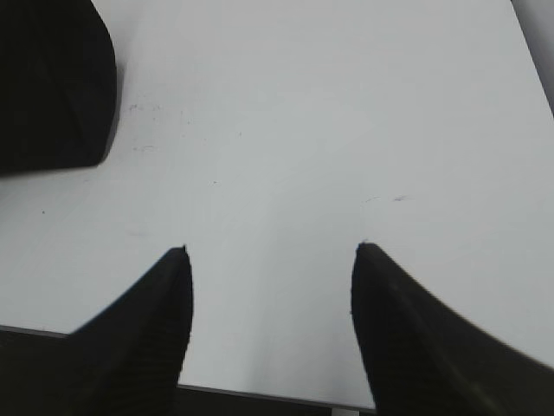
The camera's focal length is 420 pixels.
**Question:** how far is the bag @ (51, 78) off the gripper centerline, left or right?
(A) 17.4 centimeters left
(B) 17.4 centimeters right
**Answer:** A

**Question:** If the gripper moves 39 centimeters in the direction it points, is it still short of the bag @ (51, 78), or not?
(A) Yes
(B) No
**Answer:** B

